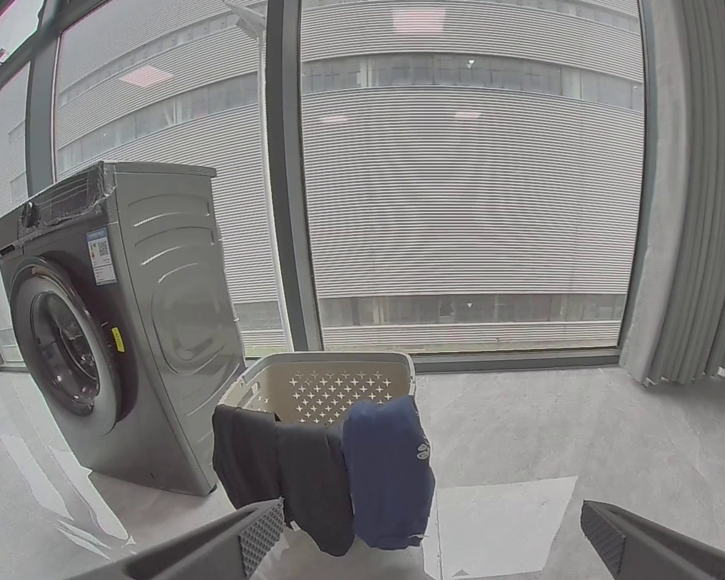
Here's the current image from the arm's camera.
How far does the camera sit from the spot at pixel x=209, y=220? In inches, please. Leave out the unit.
35.4
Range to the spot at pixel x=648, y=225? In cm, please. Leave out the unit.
103.1
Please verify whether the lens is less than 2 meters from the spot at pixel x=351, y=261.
yes
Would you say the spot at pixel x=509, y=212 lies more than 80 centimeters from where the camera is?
yes
